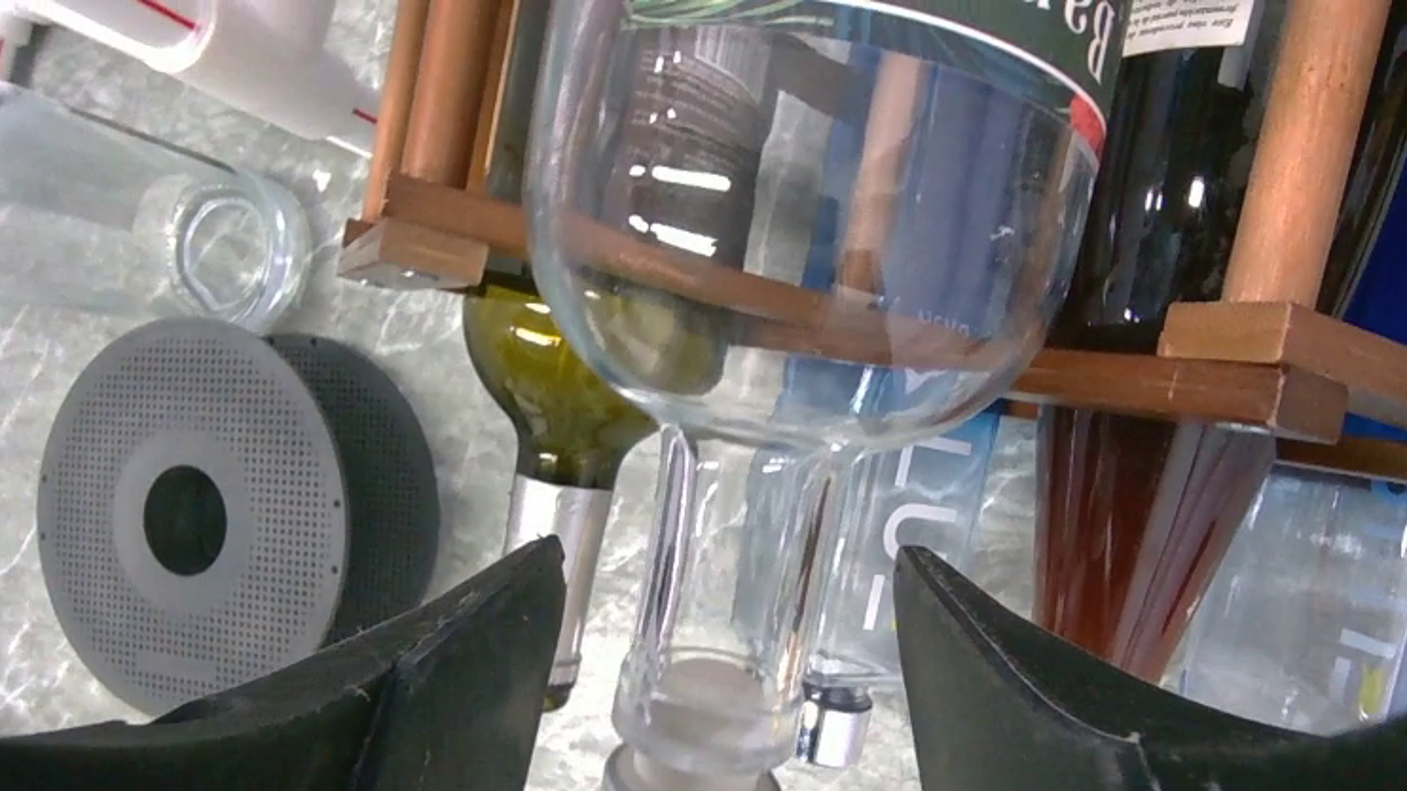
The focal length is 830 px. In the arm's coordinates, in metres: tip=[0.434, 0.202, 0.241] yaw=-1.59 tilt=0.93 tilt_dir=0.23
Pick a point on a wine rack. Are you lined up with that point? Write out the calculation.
Wine rack: at (1258, 365)
Where the gripper would land if lowered straight down: (724, 554)
Offset right in the image ≈ 0.084 m
Offset up in the image ≈ 0.031 m
Image right, in the arm's axes = (cos(yaw), sin(yaw)) = (cos(-1.59), sin(-1.59)) = (-0.019, -1.000)
Image up, in the arm's axes = (-sin(yaw), cos(yaw)) = (1.000, -0.019)
Move = offset right × image right + offset up × image up = 0.084 × (-0.019, -1.000) + 0.031 × (1.000, -0.019) = (0.029, -0.085) m
New position = tip + move = (0.434, 0.202) + (0.029, -0.085) = (0.463, 0.117) m
Length of the move = √(0.029² + (-0.085)²) = 0.090 m
Lined up (within 0.02 m)? 0.090 ≥ 0.02, so no
